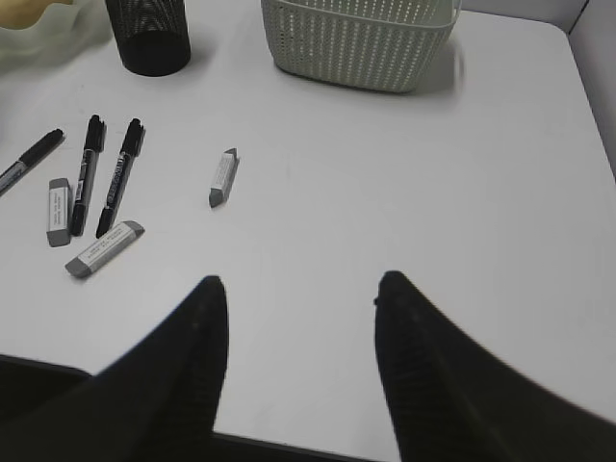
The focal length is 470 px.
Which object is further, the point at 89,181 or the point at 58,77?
the point at 58,77

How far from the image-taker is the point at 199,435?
0.302 feet

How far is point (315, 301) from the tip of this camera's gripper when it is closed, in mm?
239

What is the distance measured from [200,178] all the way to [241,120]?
0.08 metres

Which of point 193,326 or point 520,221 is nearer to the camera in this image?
point 193,326

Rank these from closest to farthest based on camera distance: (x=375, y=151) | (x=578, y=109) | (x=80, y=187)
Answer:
1. (x=80, y=187)
2. (x=375, y=151)
3. (x=578, y=109)

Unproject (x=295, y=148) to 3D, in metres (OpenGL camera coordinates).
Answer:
(-0.015, 0.062, -0.453)

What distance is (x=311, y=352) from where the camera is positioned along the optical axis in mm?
333

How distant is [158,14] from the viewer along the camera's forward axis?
0.46 metres

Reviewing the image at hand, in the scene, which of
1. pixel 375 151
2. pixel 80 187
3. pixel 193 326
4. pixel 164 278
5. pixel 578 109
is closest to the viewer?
pixel 193 326

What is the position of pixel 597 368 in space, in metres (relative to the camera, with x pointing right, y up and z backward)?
(0.206, -0.111, -0.342)

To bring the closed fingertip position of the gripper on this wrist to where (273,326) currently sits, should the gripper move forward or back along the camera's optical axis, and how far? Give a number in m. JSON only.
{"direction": "forward", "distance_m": 0.221}

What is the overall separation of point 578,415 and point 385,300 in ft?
0.16

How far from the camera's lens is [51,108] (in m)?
0.46

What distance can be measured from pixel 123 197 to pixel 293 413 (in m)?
0.23

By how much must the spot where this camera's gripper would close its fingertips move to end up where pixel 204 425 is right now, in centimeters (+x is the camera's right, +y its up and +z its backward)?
(-2.0, -1.8, 2.4)

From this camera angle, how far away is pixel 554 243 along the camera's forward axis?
0.41 metres

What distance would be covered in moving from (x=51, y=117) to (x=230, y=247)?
0.23m

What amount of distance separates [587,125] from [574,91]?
2.22 inches

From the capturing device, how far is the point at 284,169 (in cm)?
43.5

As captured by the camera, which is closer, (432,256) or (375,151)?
(432,256)

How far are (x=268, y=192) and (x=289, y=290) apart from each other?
0.10 metres

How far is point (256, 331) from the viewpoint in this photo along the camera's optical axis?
34.0 cm

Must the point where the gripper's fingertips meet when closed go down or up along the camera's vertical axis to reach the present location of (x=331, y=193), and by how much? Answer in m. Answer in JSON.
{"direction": "up", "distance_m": 0.043}

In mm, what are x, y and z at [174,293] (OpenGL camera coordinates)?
(-101, -60, -353)

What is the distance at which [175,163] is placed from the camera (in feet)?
1.41

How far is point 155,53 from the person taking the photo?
48.3 cm
